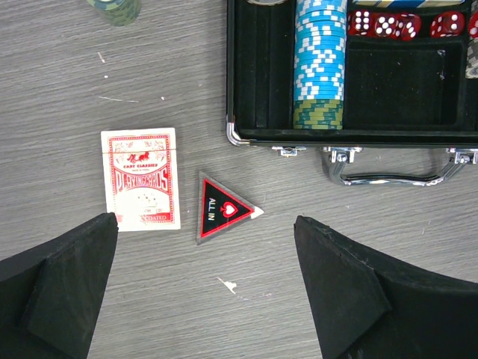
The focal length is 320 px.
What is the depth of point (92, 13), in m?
0.292
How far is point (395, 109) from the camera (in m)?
0.290
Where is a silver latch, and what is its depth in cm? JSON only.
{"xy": [286, 151], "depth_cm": 26.7}
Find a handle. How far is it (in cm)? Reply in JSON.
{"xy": [464, 157], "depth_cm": 26.9}
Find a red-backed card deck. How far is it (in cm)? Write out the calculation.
Location: (139, 149)
Edge pixels: (138, 130), (143, 230)
Size in the image = √((143 − 138)² + (230 − 130)²) = 100 px
Actual size ≈ 8.9 cm
Distance from the camera = focal length × actual size / size in the image = 320 × 8.9 / 100 = 28.5 cm
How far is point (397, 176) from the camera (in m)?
0.295
